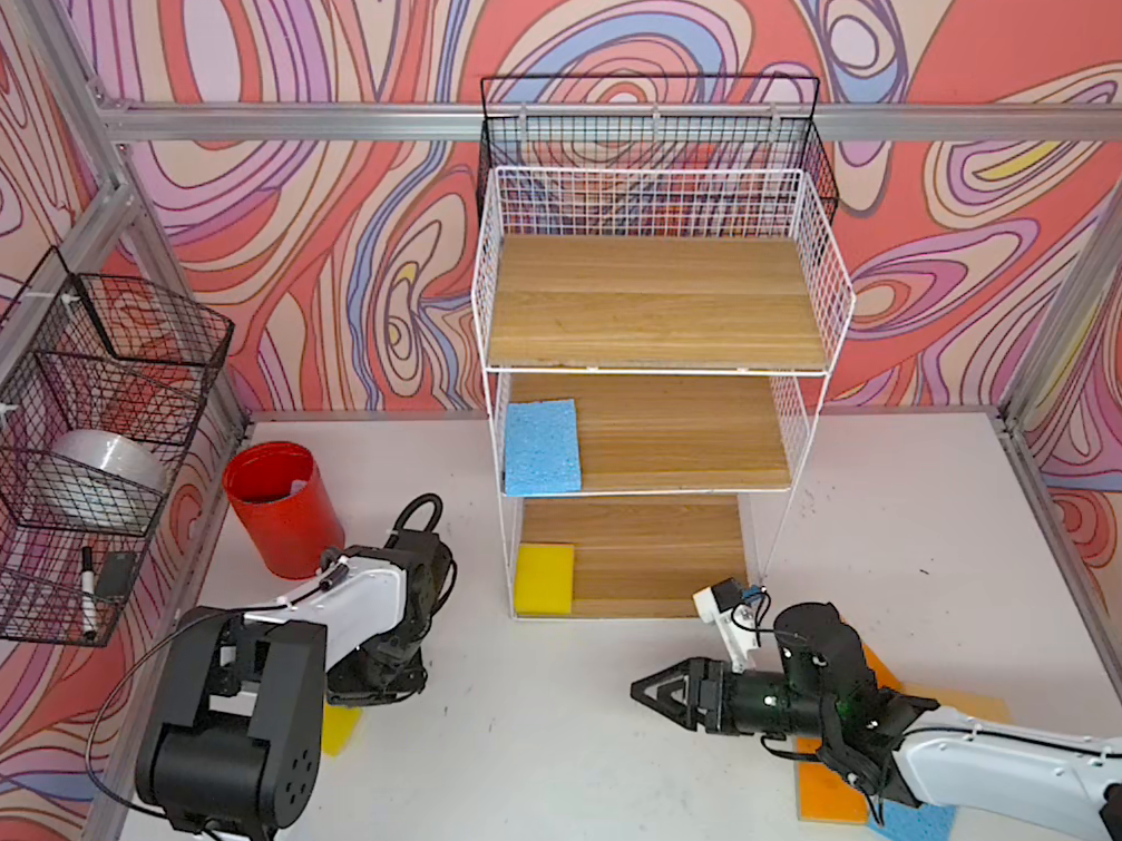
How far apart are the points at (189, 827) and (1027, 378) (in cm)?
122.0
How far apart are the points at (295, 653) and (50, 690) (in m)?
0.511
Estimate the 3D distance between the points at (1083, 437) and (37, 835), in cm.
133.8
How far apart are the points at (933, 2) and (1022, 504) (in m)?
0.651
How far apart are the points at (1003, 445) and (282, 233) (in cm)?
106.1
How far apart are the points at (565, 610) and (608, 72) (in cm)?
62.0
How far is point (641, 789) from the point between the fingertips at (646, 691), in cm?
12.8
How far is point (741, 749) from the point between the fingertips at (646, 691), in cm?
16.0
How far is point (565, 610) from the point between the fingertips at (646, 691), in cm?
18.9
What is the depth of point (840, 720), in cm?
68.1
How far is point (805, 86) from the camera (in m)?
0.928
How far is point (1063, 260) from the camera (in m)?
1.104
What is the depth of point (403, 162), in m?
0.981
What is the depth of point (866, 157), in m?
1.003
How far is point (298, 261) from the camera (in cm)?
107.7
